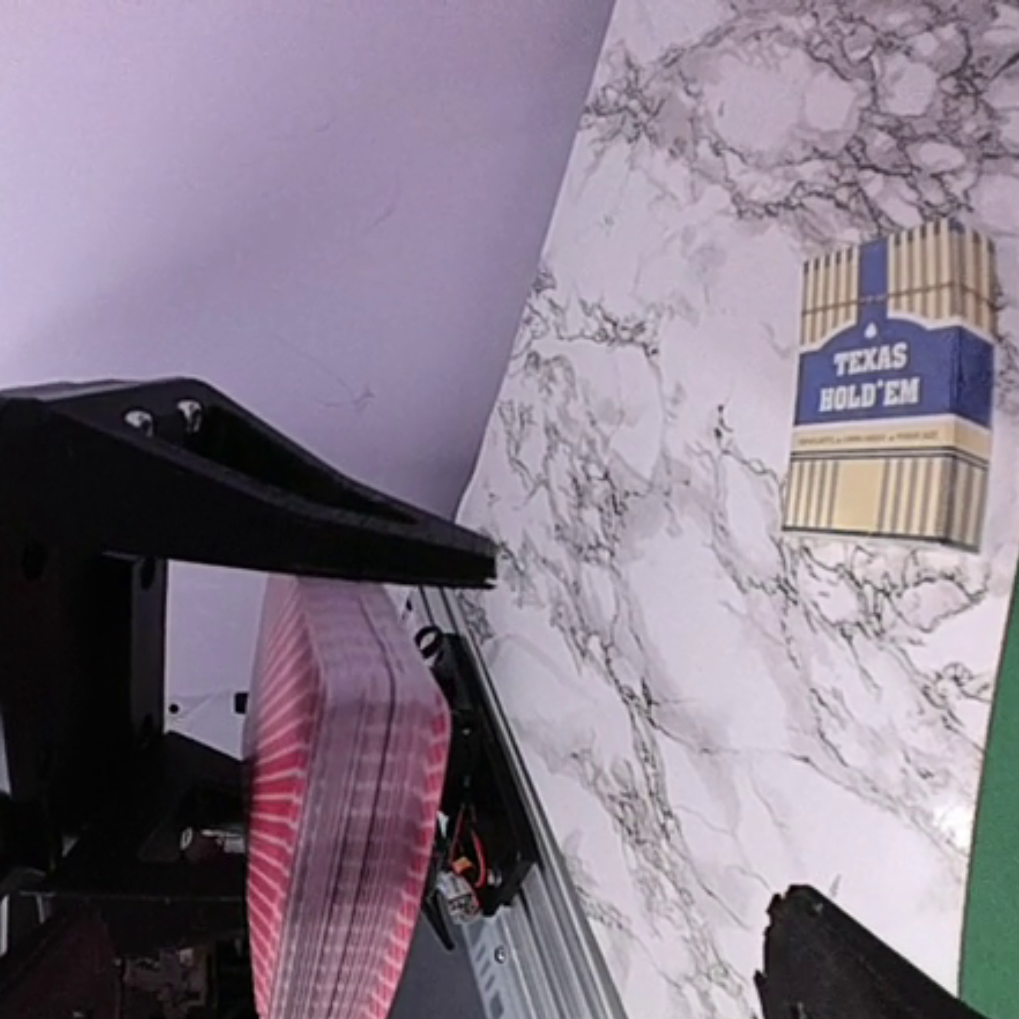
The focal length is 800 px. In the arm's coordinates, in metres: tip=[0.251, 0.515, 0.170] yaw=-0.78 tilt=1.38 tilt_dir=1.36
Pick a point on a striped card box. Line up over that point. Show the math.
Striped card box: pixel (893, 428)
Going straight down, the gripper lands at: (442, 952)
Error right in the image ≈ 0.001 m
Error up in the image ≈ 0.120 m
Image right, in the arm's axes = (cos(yaw), sin(yaw)) = (cos(-0.78), sin(-0.78)) = (0.711, -0.703)
Image up, in the arm's axes = (-sin(yaw), cos(yaw)) = (0.703, 0.711)
Move = error right × image right + error up × image up = 0.001 × (0.711, -0.703) + 0.120 × (0.703, 0.711) = (0.085, 0.085) m
Goal = tip + move = (0.251, 0.515) + (0.085, 0.085) = (0.336, 0.600) m
Length of the move = √(0.085² + 0.085²) = 0.120 m
Lined up before moving (within 0.02 m)? 0.120 ≥ 0.02, so no
